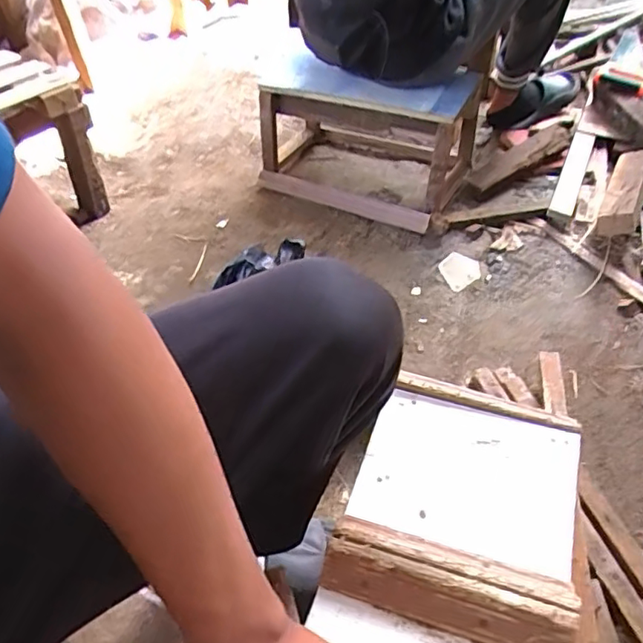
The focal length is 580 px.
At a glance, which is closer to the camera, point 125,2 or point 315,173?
point 315,173

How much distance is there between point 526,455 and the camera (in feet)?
1.690

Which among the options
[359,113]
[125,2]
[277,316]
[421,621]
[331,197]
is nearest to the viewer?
[277,316]

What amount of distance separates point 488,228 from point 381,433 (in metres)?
0.826

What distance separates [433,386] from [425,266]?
2.194 feet

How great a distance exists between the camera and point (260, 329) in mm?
381

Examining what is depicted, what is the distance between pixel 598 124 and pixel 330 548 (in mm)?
1387

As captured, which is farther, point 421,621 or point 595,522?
point 595,522

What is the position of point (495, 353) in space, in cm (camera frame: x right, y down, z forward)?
(30.1, 5.4, 100.8)

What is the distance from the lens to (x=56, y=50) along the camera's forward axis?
1751 mm

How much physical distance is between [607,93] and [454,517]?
133.2 centimetres

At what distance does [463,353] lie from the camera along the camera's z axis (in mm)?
1001

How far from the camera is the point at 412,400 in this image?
1.841ft

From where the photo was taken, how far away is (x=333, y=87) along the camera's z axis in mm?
1317

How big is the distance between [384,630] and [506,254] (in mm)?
924

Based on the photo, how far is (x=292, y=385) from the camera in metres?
0.379

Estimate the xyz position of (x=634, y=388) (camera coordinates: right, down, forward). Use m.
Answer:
(0.500, 0.107, 0.933)

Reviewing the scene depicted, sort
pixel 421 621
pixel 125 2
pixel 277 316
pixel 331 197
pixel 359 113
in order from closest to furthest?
pixel 277 316
pixel 421 621
pixel 359 113
pixel 331 197
pixel 125 2

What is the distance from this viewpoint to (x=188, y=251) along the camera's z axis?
1254 mm

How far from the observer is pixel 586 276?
3.768ft

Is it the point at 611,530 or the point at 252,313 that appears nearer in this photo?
the point at 252,313

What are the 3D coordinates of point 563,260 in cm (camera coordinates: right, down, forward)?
(49.1, -12.3, 118.6)

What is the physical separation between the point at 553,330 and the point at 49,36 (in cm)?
169.1
